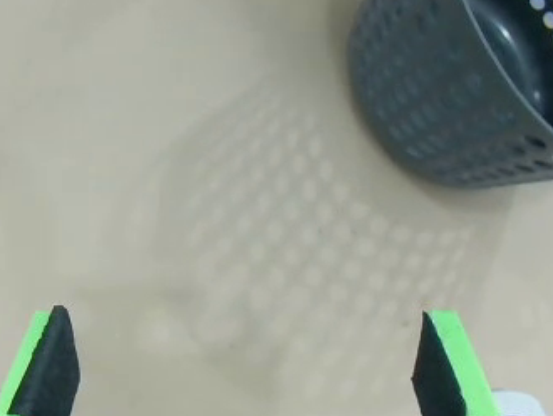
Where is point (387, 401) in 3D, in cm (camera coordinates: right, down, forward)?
(8.5, 14.8, 44.6)

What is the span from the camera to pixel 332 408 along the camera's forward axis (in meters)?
0.436

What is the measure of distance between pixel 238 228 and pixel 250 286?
1.65 inches

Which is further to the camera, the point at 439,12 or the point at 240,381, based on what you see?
the point at 240,381

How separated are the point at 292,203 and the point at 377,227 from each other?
0.070 m

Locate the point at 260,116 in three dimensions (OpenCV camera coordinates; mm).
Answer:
(-12, -69, 456)

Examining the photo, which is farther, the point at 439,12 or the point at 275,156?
the point at 275,156

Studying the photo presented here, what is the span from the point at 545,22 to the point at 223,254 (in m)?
0.334

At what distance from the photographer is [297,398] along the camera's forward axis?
430mm

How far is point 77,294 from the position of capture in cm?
40.5

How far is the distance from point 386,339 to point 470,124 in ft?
0.605

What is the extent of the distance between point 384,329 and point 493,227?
0.130m

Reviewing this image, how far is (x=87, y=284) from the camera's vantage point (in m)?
0.407

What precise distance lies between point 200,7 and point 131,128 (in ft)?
0.372

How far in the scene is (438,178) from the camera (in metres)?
0.459

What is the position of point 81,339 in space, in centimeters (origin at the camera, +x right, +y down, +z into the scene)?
(-13.4, 9.3, 40.1)

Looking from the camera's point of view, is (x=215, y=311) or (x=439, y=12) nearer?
(x=439, y=12)

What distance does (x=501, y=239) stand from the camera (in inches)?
19.32

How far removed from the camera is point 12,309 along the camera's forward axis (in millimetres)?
391

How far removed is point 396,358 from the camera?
0.453 m

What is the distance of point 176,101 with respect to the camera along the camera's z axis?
44.2cm
